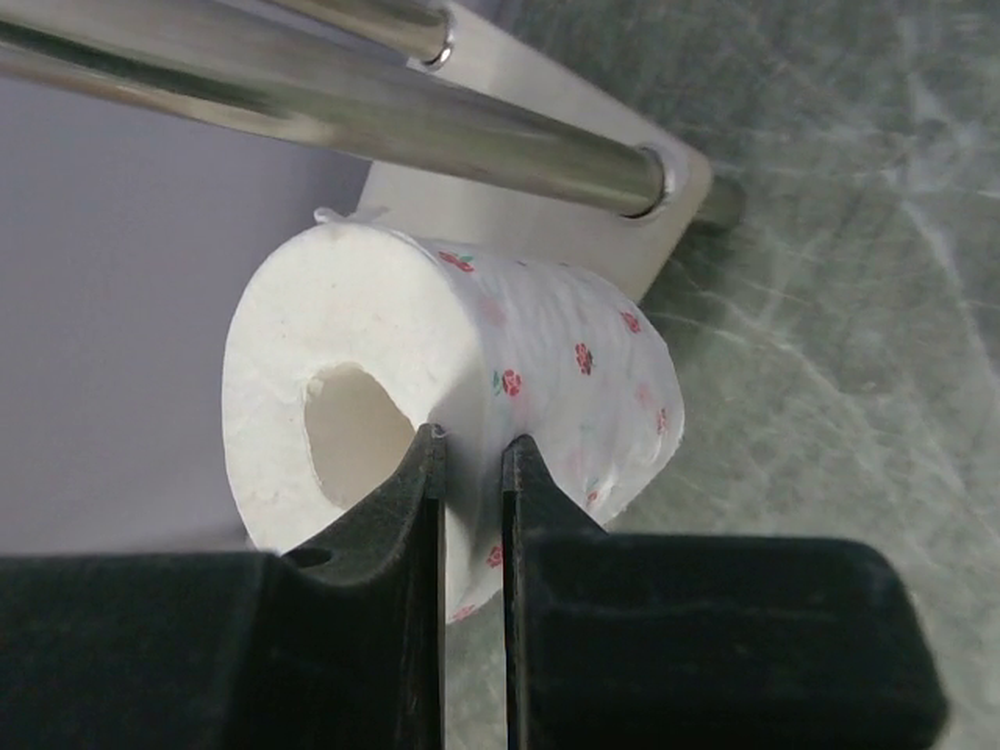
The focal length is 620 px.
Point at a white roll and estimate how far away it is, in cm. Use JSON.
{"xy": [369, 332], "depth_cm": 14.8}
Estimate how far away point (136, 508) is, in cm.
47.8
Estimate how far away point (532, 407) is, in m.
0.142
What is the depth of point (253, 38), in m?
0.120
